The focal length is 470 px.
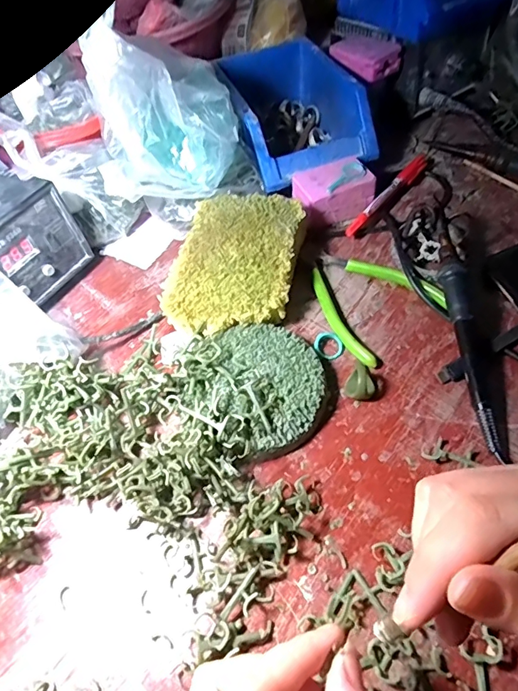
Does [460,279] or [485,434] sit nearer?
[485,434]

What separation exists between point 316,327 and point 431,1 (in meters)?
0.326

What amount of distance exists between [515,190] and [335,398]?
0.994 feet

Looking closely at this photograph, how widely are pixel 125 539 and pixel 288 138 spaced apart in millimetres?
427

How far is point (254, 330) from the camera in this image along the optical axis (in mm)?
355

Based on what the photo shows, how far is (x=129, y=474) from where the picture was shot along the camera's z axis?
0.296m

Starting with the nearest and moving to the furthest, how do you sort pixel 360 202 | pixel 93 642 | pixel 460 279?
pixel 93 642, pixel 460 279, pixel 360 202

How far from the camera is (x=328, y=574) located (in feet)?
0.890

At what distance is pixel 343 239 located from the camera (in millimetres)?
439

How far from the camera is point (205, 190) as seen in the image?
41.2cm

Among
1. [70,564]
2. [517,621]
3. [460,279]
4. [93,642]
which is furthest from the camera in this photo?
[460,279]

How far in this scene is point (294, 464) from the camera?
12.31 inches

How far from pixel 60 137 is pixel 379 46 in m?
0.345

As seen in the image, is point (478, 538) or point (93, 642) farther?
point (93, 642)

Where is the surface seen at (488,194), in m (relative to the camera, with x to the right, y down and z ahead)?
(0.228, -0.150, 0.463)

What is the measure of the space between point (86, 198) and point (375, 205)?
0.886 feet

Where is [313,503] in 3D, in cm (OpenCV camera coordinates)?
(3.4, 9.9, 29.3)

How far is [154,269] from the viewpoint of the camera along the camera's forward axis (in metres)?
0.435

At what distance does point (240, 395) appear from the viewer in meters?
0.317

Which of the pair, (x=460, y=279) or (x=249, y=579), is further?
(x=460, y=279)

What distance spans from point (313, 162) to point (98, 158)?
201 mm

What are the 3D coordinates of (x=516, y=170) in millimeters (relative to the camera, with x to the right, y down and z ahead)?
(260, -177, 471)

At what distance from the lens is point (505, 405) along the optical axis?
328 mm
